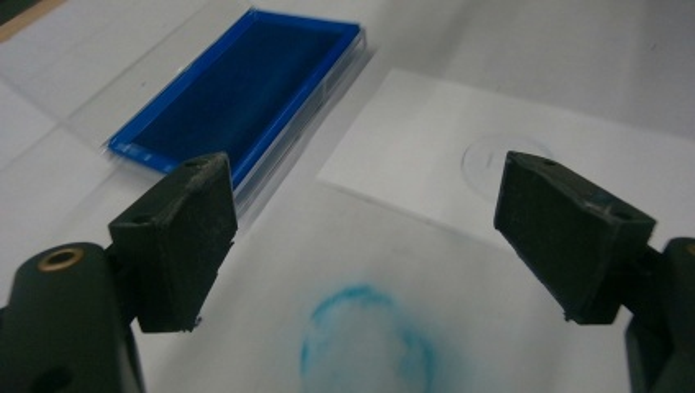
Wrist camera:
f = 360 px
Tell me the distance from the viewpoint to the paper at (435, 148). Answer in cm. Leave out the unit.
17.0
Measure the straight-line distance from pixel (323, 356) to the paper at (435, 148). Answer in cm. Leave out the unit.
10.4
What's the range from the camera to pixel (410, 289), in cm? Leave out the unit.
13.4
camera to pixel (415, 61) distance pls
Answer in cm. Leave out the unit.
20.9
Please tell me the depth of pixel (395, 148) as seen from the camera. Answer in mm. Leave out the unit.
173
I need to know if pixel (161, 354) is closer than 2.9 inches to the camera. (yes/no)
no
